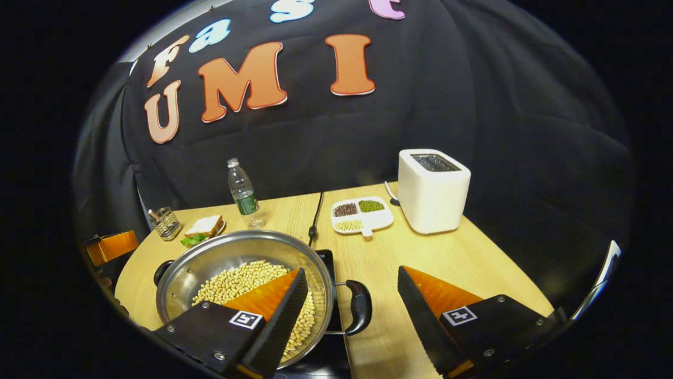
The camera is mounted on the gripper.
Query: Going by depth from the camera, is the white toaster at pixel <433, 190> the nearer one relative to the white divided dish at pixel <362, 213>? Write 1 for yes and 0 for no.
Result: 1
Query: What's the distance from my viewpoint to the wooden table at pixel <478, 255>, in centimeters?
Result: Approx. 28.8 centimeters
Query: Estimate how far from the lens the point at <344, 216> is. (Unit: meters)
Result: Approx. 0.508 meters
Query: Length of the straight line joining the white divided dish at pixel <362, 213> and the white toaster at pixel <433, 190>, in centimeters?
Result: Approx. 22.2 centimeters
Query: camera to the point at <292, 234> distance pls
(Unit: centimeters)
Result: Approx. 48.5 centimeters
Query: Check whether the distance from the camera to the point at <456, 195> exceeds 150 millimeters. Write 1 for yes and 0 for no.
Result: 1
